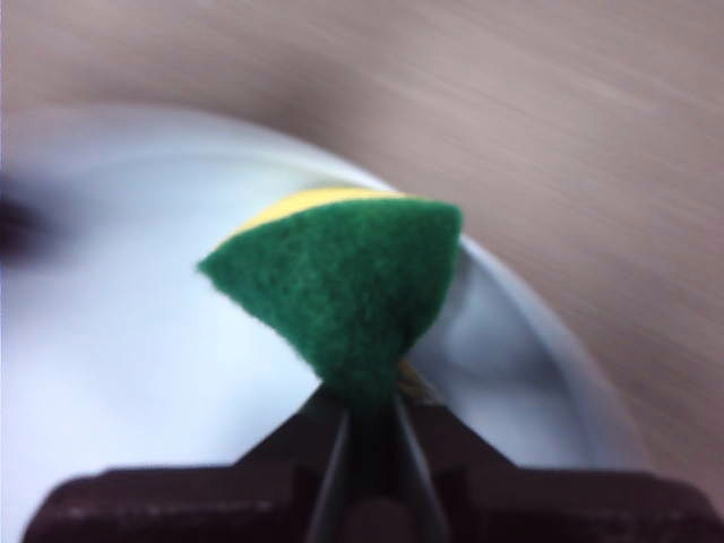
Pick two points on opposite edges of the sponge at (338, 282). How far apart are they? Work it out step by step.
Real size ≈ 4.3 cm
Endpoints: (287, 340), (412, 198)
Size in the image = √((412 - 287)² + (340 - 198)²) = 189 px
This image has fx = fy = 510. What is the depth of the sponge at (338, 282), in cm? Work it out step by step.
Depth = focal length · real size / size in the image = 510 · 4.3 / 189 = 11.6 cm
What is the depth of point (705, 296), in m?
0.259
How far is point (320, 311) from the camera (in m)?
0.104
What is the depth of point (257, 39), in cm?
32.6
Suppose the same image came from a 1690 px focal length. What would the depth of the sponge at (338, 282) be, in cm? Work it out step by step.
Depth = focal length · real size / size in the image = 1690 · 4.3 / 189 = 38.4 cm
